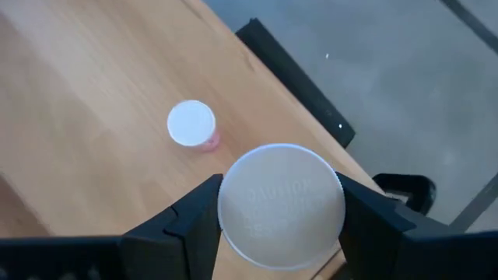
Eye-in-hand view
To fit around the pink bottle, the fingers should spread 0.028 m.
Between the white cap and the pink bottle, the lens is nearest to the white cap.
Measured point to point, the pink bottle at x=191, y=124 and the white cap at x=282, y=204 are 0.074 m apart.
